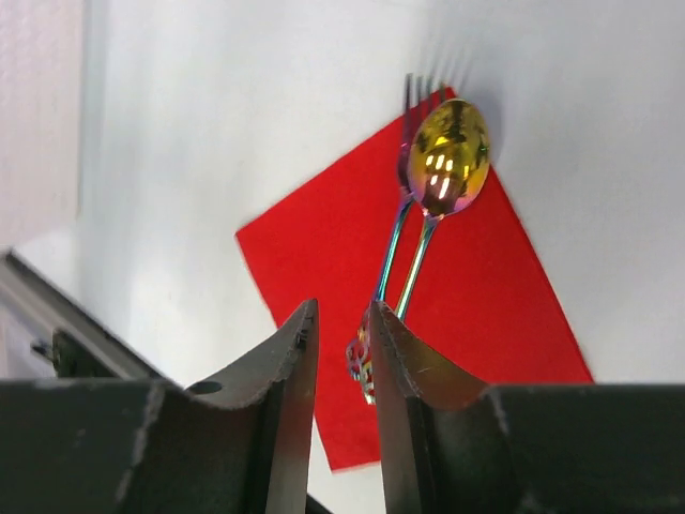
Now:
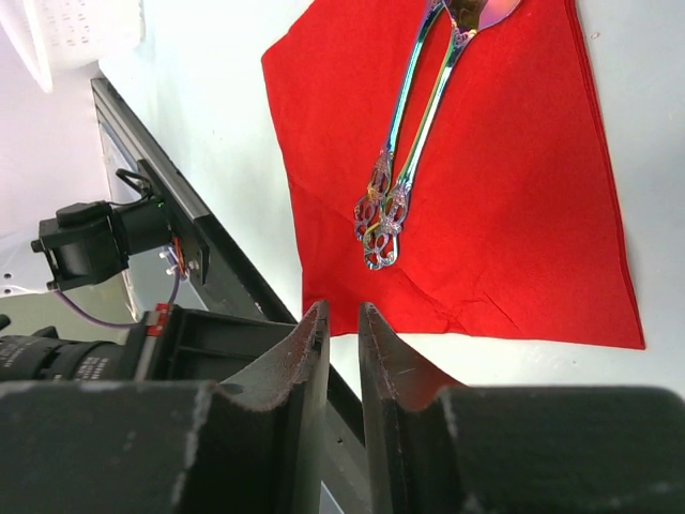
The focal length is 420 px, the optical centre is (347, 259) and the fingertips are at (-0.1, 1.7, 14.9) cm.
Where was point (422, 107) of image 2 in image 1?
[406, 267]
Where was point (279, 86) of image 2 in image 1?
[258, 254]
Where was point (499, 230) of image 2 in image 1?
[482, 357]
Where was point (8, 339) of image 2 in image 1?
out of view
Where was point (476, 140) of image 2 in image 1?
[453, 290]
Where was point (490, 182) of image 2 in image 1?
[470, 320]
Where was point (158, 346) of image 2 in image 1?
out of view
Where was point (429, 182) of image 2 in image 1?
[418, 323]
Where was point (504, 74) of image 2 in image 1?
[468, 243]
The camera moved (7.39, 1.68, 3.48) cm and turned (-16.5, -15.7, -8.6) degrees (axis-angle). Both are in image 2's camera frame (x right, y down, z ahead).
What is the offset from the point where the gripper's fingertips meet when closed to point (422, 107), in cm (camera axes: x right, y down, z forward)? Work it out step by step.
Same point in image 1: (406, 267)
Lens distortion: small
Corrected for the turn = (406, 267) rotated by (16.5, 15.7, 8.6) degrees = (544, 158)
Shift in x = 544 - 422 = 122 px
Pixels from centre = 544 - 347 = 197 px
Depth = (focal length * move right - pixels from centre * move ahead) / shift = (420 * 7.39 - 197 * 3.48) / 122 = (3103.8 - 685.56) / 122 = 2418.24 / 122 = 19.8 cm
Right of the camera = (x - centre x) * depth / focal length = (422 - 347) * 19.8 / 420 = 3.5 cm
Down from the camera = (y - centre y) * depth / focal length = (107 - 259) * 19.8 / 420 = -7.2 cm
Offset = (right, down, depth) - fingertips = (3.5, -7.2, 19.8) - (-0.1, 1.7, 14.9) = (3.6, -8.9, 4.9) cm
Between the fingers? no
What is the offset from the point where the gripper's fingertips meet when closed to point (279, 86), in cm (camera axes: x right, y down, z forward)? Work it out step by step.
Same point in image 1: (258, 254)
Lens distortion: small
Corrected for the turn = (258, 254) rotated by (16.5, 15.7, 8.6) degrees = (385, 125)
Shift in x = 385 - 279 = 106 px
Pixels from centre = 385 - 347 = 38 px
Depth = (focal length * move right - pixels from centre * move ahead) / shift = (420 * 7.39 - 38 * 3.48) / 106 = (3103.8 - 132.24) / 106 = 2971.56 / 106 = 28.0 cm
Right of the camera ~ -4.5 cm
Down from the camera ~ -11.7 cm
Offset = (right, down, depth) - fingertips = (-4.5, -11.7, 28.0) - (-0.1, 1.7, 14.9) = (-4.4, -13.4, 13.1) cm
Between the fingers? no
